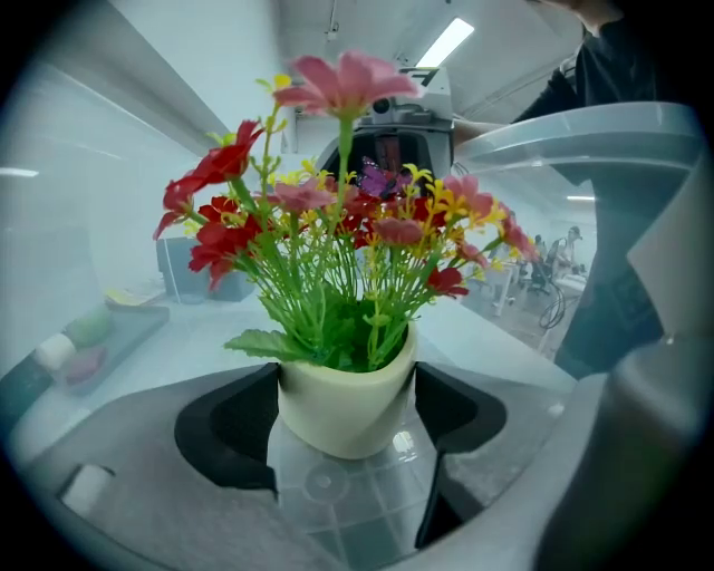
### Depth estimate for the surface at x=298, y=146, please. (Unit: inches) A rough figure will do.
Roughly 94 inches.

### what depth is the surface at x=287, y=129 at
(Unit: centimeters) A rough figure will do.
Around 166 centimeters.

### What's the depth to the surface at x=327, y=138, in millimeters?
Looks like 2414 millimeters.

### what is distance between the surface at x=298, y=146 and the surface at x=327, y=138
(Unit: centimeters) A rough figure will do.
About 52 centimeters.

